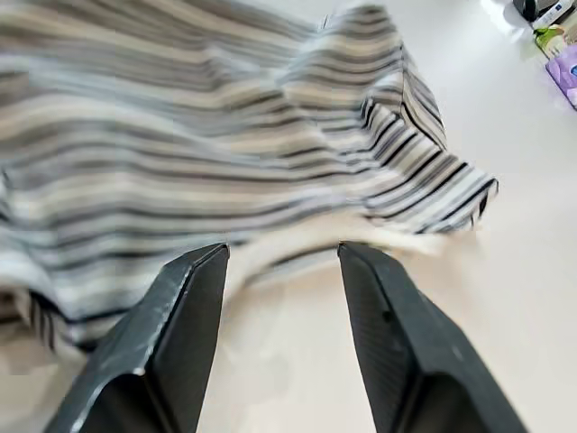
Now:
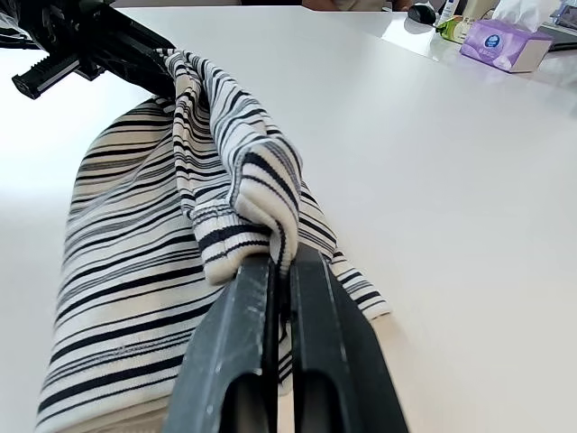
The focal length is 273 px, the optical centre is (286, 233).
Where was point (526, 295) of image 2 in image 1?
[551, 293]
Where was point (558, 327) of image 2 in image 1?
[564, 325]
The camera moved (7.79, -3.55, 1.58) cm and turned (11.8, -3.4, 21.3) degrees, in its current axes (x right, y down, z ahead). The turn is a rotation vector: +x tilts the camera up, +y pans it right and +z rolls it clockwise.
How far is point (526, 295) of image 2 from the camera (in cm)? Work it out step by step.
Same point in image 1: (551, 293)
Lens distortion: small
Without the rotation = (551, 293) rotated by (-11.8, 3.4, -21.3) degrees = (608, 243)
Shift in x = 608 - 526 = 82 px
Pixels from centre = 608 - 286 = 322 px
Depth = (focal length * move right - pixels from centre * move ahead) / shift = (273 * 7.79 - 322 * 1.58) / 82 = (2126.67 - 508.76) / 82 = 1617.91 / 82 = 19.7 cm
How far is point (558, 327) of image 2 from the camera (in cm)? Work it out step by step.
Same point in image 1: (564, 325)
Lens distortion: small
Without the rotation = (564, 325) rotated by (-11.8, 3.4, -21.3) degrees = (644, 271)
Shift in x = 644 - 558 = 86 px
Pixels from centre = 644 - 286 = 358 px
Depth = (focal length * move right - pixels from centre * move ahead) / shift = (273 * 7.79 - 358 * 1.58) / 86 = (2126.67 - 565.64) / 86 = 1561.03 / 86 = 18.2 cm
